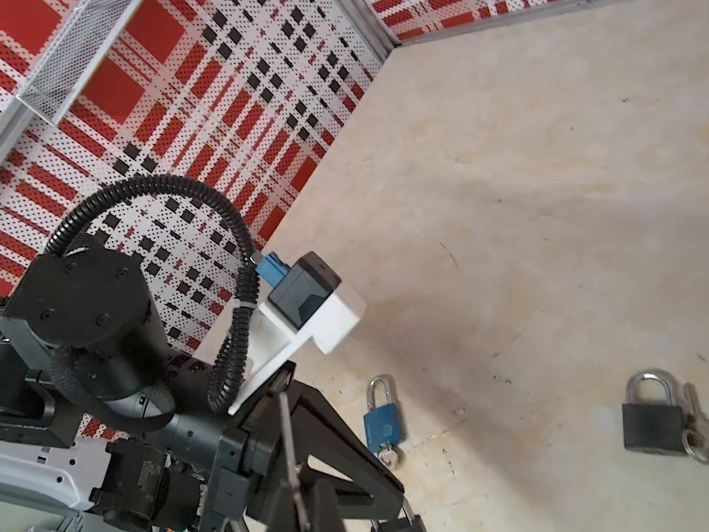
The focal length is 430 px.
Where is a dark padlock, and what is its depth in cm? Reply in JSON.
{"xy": [654, 424], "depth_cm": 27.5}
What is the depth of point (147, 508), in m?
0.487
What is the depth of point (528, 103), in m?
0.504
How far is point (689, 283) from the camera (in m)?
0.309
